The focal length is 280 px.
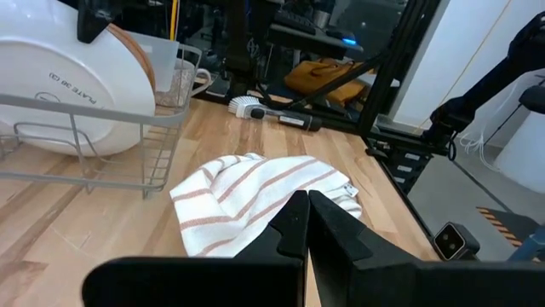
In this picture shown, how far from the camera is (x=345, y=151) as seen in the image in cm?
67.8

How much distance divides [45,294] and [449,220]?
7.620 feet

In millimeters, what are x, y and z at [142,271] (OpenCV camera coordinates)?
(-17, 15, 35)

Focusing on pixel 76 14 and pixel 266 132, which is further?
pixel 266 132

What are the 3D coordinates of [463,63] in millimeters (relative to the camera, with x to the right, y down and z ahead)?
(2170, -1070, 3138)

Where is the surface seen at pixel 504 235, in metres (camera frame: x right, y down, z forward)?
(1.690, 0.581, 2.008)

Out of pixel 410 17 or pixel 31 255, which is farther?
pixel 410 17

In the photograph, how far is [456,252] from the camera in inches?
15.59

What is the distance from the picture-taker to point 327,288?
3.00 inches

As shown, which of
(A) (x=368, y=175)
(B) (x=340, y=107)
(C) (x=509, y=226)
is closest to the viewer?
(A) (x=368, y=175)

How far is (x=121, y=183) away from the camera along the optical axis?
15.01 inches

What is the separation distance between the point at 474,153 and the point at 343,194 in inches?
155.45

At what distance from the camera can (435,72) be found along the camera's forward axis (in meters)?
3.222

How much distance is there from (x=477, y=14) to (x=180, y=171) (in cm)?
370.2

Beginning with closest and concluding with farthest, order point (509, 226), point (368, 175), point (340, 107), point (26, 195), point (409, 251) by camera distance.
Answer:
point (26, 195)
point (409, 251)
point (368, 175)
point (340, 107)
point (509, 226)

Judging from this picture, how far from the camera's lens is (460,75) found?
3.203 metres

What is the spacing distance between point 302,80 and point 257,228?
130.8 centimetres

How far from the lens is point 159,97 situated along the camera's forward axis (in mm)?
613

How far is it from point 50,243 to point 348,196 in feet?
1.361

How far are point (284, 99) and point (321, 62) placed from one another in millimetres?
830

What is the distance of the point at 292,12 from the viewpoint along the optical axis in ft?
3.579

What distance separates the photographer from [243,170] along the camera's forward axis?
1.190 ft

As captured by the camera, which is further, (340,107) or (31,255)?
(340,107)
